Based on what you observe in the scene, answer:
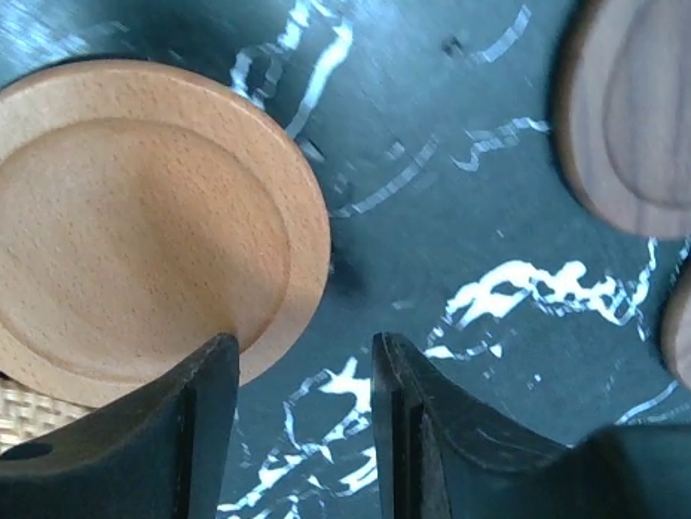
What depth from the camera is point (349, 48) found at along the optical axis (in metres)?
0.13

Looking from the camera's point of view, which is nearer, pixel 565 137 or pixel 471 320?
pixel 565 137

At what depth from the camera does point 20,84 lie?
11.2 centimetres

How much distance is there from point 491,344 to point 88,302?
115 millimetres

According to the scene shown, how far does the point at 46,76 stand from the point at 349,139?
6.4cm

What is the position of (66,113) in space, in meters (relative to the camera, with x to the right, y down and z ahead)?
(-0.055, -0.029, 0.115)

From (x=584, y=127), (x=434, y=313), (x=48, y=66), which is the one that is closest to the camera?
(x=48, y=66)

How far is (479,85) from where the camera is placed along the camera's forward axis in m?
0.14

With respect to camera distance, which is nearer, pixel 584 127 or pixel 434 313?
pixel 584 127

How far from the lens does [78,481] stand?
5.3 centimetres

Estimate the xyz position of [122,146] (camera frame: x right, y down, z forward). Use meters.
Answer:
(-0.046, -0.023, 0.121)

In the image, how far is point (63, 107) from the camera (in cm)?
11.4

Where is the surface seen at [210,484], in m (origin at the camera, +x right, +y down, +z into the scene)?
(-0.027, 0.044, 0.113)

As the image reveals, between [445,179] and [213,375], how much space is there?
0.07 m

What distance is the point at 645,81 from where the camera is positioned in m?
0.14

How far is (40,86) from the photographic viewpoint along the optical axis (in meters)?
0.11

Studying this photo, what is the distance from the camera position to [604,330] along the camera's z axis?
0.19m

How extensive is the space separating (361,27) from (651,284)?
123mm

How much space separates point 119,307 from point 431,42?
3.70 inches

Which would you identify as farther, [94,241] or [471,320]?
[471,320]

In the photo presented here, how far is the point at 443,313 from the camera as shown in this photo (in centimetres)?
17.0

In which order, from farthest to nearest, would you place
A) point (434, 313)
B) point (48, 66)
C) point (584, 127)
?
1. point (434, 313)
2. point (584, 127)
3. point (48, 66)
